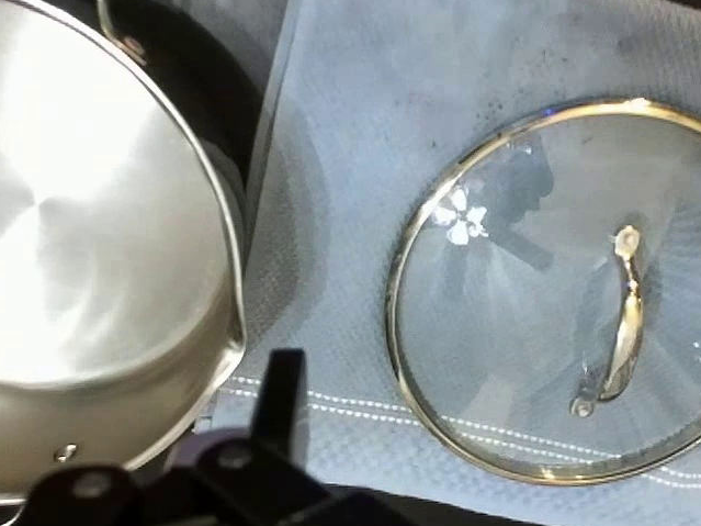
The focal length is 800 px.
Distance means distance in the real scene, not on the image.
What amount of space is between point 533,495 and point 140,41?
14.67 inches

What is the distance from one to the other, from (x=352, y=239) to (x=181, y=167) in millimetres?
106

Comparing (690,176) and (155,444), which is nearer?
(155,444)

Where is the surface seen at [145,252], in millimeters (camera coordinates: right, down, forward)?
(-120, -6, 478)

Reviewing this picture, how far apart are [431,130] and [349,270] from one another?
0.311 ft

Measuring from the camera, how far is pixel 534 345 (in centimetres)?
49.9

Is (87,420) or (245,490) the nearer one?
(245,490)

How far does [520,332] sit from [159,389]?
0.220 meters

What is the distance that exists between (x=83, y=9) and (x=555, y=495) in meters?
0.412

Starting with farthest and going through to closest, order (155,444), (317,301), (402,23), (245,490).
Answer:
(317,301)
(402,23)
(155,444)
(245,490)

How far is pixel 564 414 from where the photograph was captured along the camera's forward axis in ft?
1.683

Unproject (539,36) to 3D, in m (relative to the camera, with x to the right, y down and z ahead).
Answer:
(0.104, -0.124, 0.447)

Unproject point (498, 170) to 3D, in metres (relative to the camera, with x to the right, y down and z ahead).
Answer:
(0.086, -0.053, 0.466)

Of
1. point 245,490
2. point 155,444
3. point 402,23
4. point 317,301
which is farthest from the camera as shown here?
point 317,301

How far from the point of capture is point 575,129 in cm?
46.2

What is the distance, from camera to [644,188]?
470 millimetres

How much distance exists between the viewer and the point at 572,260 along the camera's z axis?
0.482 meters

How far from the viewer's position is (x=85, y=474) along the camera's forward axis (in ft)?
0.350

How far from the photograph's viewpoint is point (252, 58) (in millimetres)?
453

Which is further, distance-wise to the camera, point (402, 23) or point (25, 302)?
point (25, 302)

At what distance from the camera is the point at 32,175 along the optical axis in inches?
18.38

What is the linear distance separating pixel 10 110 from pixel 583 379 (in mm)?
374

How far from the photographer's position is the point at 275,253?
0.475m
